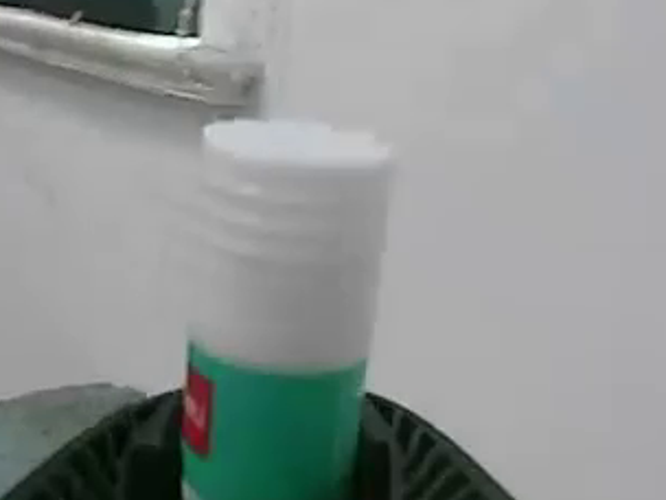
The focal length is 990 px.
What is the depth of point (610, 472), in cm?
48.5
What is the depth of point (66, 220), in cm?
76.7
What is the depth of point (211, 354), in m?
0.111
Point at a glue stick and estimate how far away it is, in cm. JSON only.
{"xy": [283, 255], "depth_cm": 10.5}
